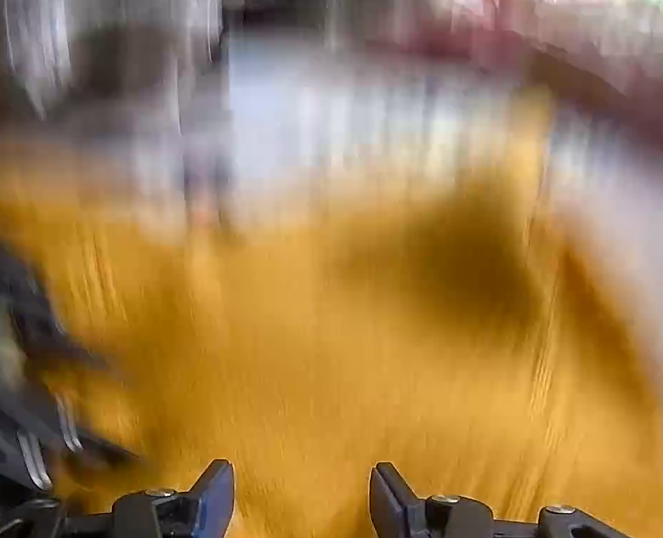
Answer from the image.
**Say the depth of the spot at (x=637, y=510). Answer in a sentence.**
The distance from the camera to the spot at (x=637, y=510) is 0.17 m.

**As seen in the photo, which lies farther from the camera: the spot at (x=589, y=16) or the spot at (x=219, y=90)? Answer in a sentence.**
Measured from the camera, the farther of the spot at (x=589, y=16) and the spot at (x=219, y=90) is the spot at (x=589, y=16).

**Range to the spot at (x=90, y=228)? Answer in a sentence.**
The distance from the camera to the spot at (x=90, y=228) is 0.36 m.

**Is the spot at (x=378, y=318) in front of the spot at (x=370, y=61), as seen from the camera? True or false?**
True

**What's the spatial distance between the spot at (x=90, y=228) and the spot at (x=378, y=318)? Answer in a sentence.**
distance from the spot at (x=90, y=228) to the spot at (x=378, y=318) is roughly 0.23 m

